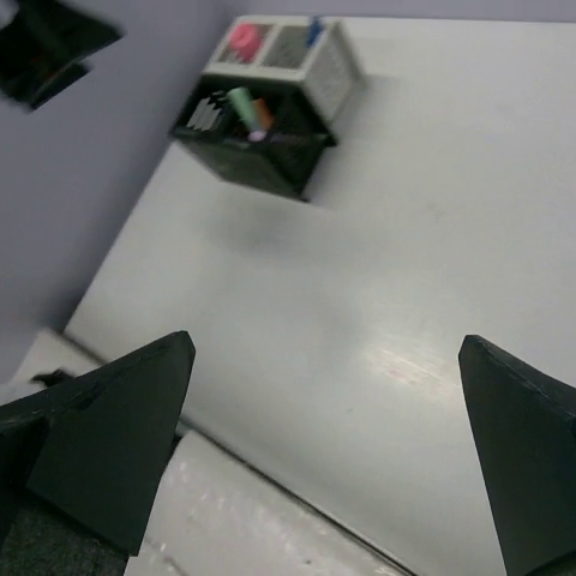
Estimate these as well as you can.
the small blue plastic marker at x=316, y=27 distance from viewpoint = 62.0 cm.
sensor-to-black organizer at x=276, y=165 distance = 62.8 cm.
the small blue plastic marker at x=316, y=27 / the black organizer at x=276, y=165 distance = 19.0 cm.
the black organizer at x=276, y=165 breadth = 20.8 cm.
